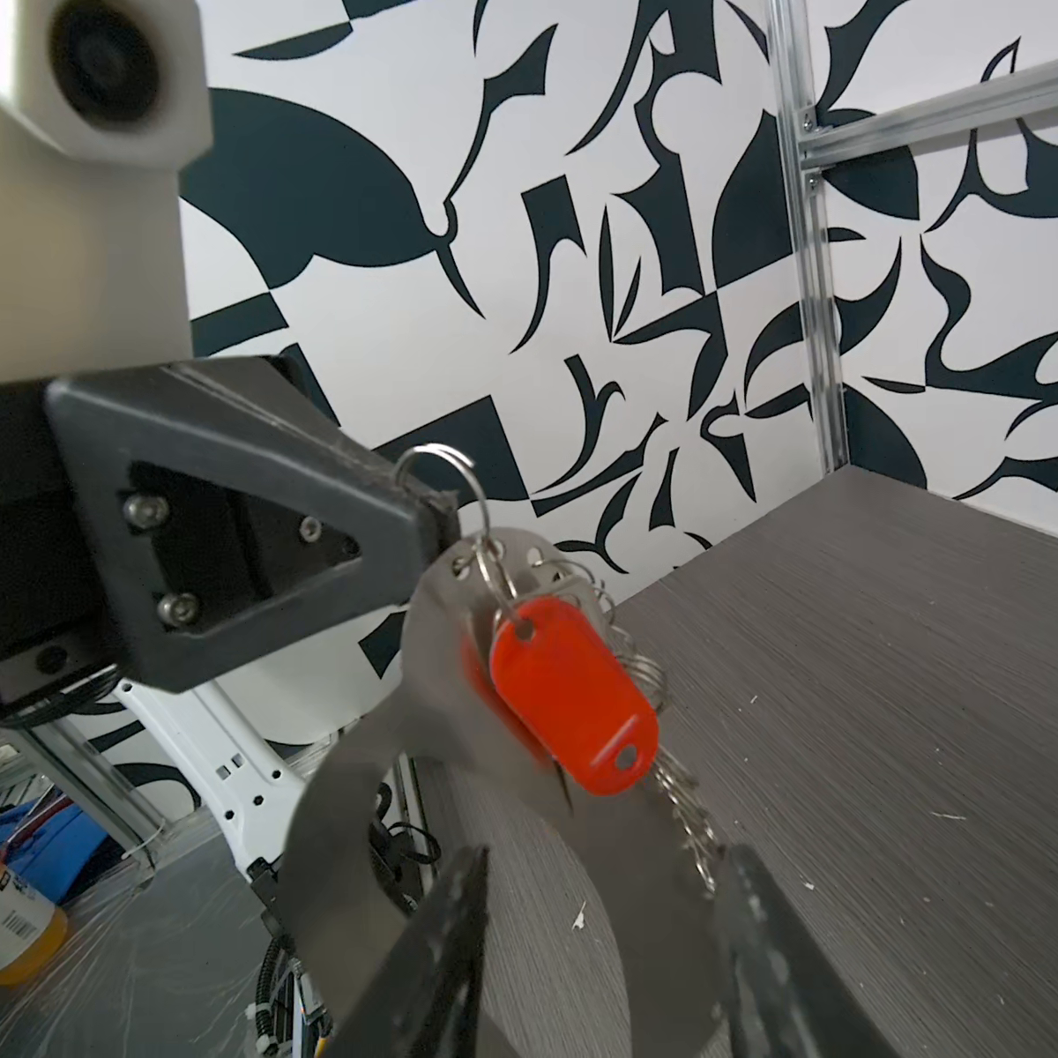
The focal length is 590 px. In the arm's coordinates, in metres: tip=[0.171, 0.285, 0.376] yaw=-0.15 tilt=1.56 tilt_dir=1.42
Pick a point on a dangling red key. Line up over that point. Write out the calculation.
Dangling red key: pixel (564, 685)
Going straight down, the gripper lands at: (660, 1006)
Gap right in the image ≈ 0.000 m
Gap up in the image ≈ 0.021 m
Image right, in the arm's axes = (cos(yaw), sin(yaw)) = (cos(-0.15), sin(-0.15)) = (0.989, -0.149)
Image up, in the arm's axes = (-sin(yaw), cos(yaw)) = (0.149, 0.989)
Move = gap right × image right + gap up × image up = 0.000 × (0.989, -0.149) + 0.021 × (0.149, 0.989) = (0.003, 0.021) m
Target = tip + move = (0.171, 0.285) + (0.003, 0.021) = (0.174, 0.306) m
Distance to move = √(0.003² + 0.021²) = 0.021 m
Lined up already (within 0.02 m)? 0.021 ≥ 0.02, so no
